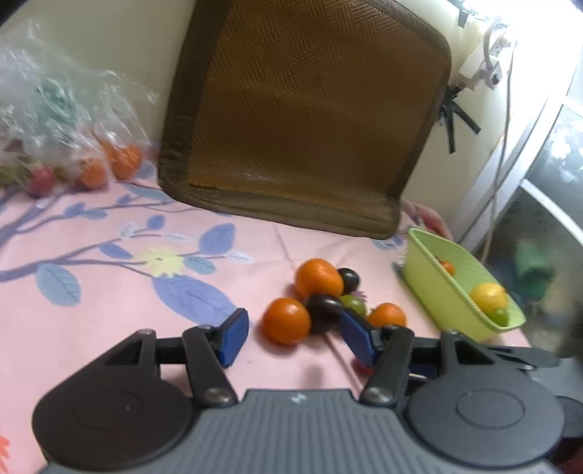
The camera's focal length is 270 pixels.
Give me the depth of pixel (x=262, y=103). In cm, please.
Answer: Maybe 28.1 cm.
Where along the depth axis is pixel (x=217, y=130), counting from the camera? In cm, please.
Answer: 28.5 cm or so.
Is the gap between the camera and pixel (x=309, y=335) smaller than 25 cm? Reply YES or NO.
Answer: YES
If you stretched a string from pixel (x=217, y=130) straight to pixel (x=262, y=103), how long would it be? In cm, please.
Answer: It's about 6.1 cm.
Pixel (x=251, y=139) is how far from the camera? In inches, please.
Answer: Approximately 12.1 in.
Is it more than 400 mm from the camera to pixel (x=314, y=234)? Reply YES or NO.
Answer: NO
